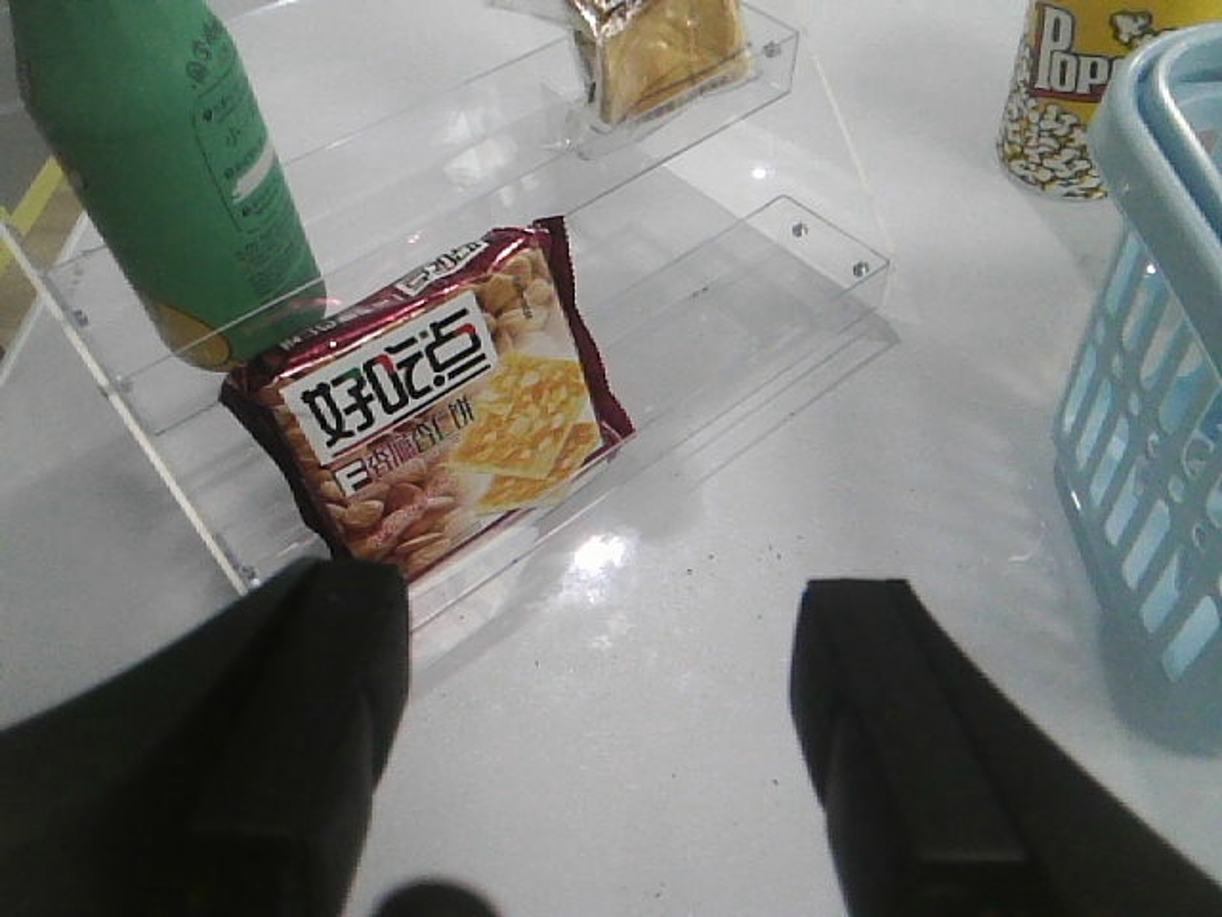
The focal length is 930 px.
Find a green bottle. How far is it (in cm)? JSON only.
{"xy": [138, 94], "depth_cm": 28.1}
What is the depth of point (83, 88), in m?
0.28
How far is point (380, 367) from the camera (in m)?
0.34
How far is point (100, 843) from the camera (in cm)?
6.5
